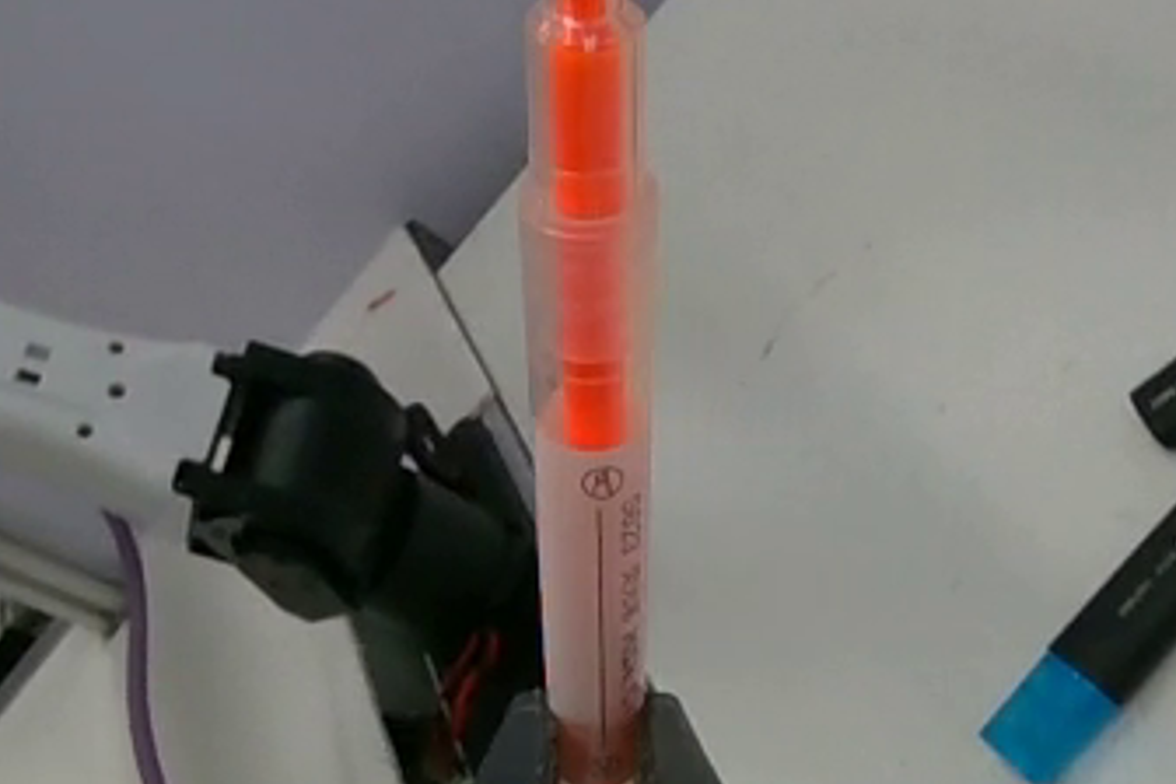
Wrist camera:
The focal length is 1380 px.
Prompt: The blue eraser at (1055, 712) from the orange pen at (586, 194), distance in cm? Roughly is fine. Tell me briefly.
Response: Roughly 32 cm in a straight line.

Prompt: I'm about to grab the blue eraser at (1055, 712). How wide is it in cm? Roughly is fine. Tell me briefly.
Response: Somewhere near 3 cm.

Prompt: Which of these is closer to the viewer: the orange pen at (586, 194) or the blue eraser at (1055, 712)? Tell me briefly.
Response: The orange pen, by the look of it.

